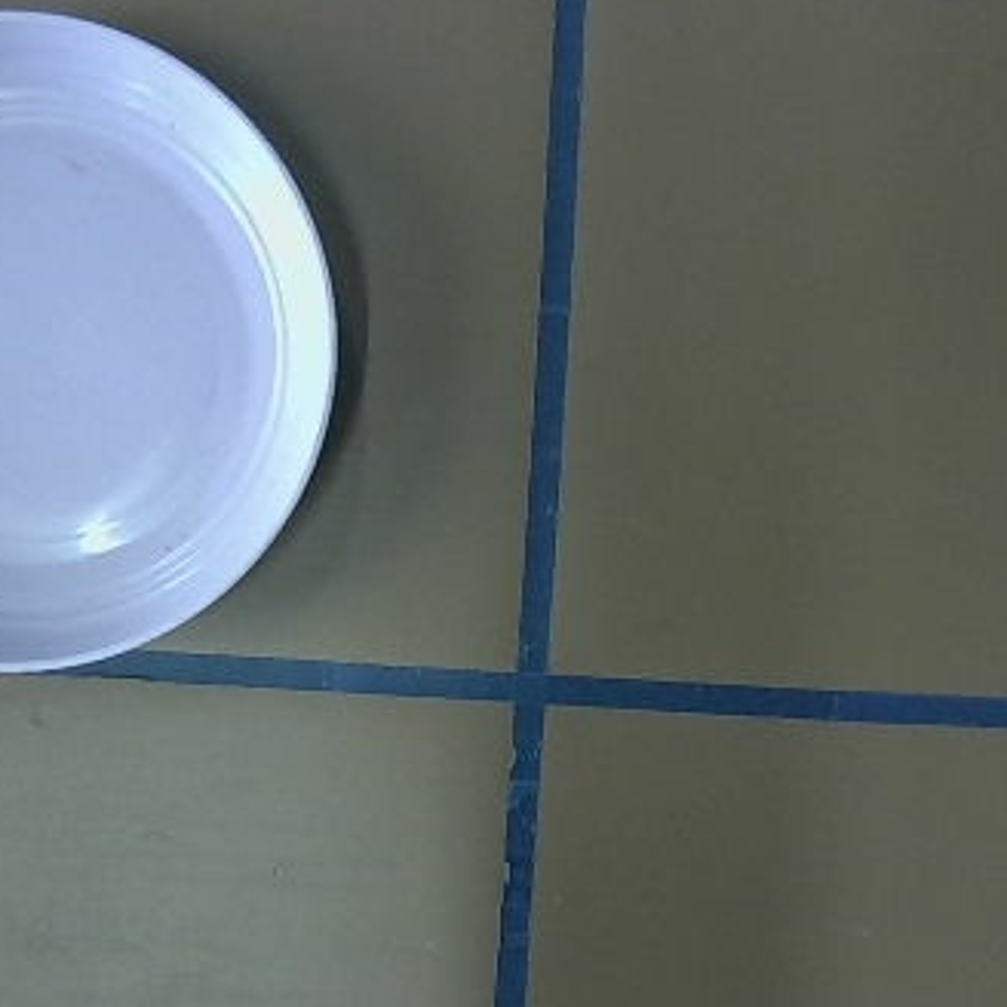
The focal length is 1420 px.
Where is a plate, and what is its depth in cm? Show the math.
Location: (13, 339)
Endpoints: (9, 13), (9, 670)
Apparent size = 670 - 13 = 657 px
Actual size ≈ 19.7 cm
Depth = focal length * actual size / apparent size = 1420 * 19.7 / 657 = 42.6 cm
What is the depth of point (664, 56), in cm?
44.8
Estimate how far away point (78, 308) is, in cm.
44.8
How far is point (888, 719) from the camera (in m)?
0.455
